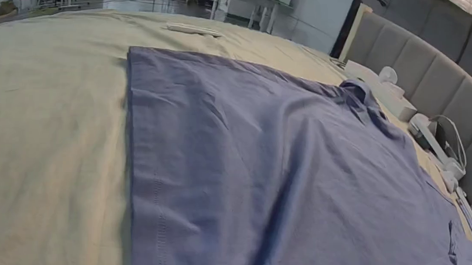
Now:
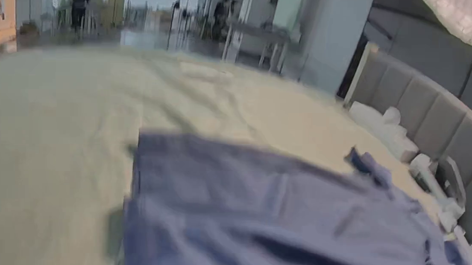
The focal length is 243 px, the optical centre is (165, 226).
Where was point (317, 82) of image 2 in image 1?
[309, 43]
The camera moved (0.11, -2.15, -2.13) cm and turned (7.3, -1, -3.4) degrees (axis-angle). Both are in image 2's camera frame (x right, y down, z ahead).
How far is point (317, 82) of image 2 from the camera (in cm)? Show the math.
Match in image 1: (309, 43)
Lens distortion: too large to triangulate
Depth ≈ 242.3 cm
